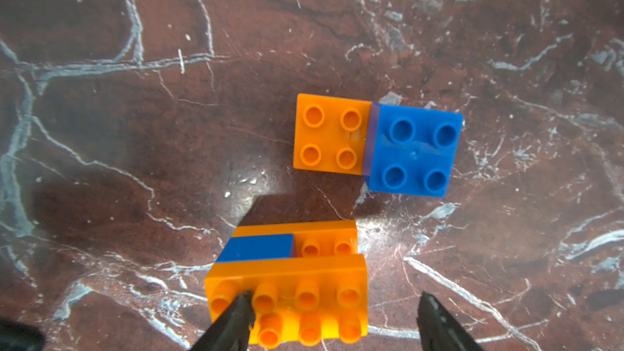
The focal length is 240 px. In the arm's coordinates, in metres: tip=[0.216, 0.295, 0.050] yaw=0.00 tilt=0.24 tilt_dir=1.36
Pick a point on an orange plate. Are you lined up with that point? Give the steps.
Orange plate: pixel (321, 238)
Going straight down, the gripper lands at: (335, 304)
Error right in the image ~ -0.006 m
Error up in the image ~ 0.012 m
Image right, in the arm's axes = (cos(yaw), sin(yaw)) = (cos(0.00), sin(0.00)) = (1.000, 0.000)
Image up, in the arm's axes = (-sin(yaw), cos(yaw)) = (0.000, 1.000)
Move = error right * image right + error up * image up = -0.006 * (1.000, 0.000) + 0.012 * (0.000, 1.000) = (-0.006, 0.012) m
New position = tip + move = (0.216, 0.295) + (-0.006, 0.012) = (0.210, 0.307) m
Length of the move = sqrt((-0.006)**2 + 0.012**2) = 0.013 m
Lined up (within 0.02 m)? 0.013 < 0.02, so yes
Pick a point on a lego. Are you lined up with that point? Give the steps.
Lego: pixel (331, 120)
Going straight down, the gripper lands at: (335, 304)
Error right in the image ~ -0.001 m
Error up in the image ~ 0.066 m
Image right, in the arm's axes = (cos(yaw), sin(yaw)) = (cos(0.00), sin(0.00)) = (1.000, 0.000)
Image up, in the arm's axes = (-sin(yaw), cos(yaw)) = (0.000, 1.000)
Move = error right * image right + error up * image up = -0.001 * (1.000, 0.000) + 0.066 * (0.000, 1.000) = (-0.001, 0.066) m
New position = tip + move = (0.216, 0.295) + (-0.001, 0.066) = (0.215, 0.361) m
Length of the move = sqrt((-0.001)**2 + 0.066**2) = 0.066 m
Lined up (within 0.02 m)? 0.066 >= 0.02, so no
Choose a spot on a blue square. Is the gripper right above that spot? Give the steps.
Blue square: pixel (412, 143)
Going straight down, the gripper lands at: (335, 304)
Error right in the image ~ 0.029 m
Error up in the image ~ 0.059 m
Image right, in the arm's axes = (cos(yaw), sin(yaw)) = (cos(0.00), sin(0.00)) = (1.000, 0.000)
Image up, in the arm's axes = (-sin(yaw), cos(yaw)) = (0.000, 1.000)
Move = error right * image right + error up * image up = 0.029 * (1.000, 0.000) + 0.059 * (0.000, 1.000) = (0.029, 0.059) m
New position = tip + move = (0.216, 0.295) + (0.029, 0.059) = (0.245, 0.354) m
Length of the move = sqrt(0.029**2 + 0.059**2) = 0.066 m
Lined up (within 0.02 m)? 0.066 >= 0.02, so no
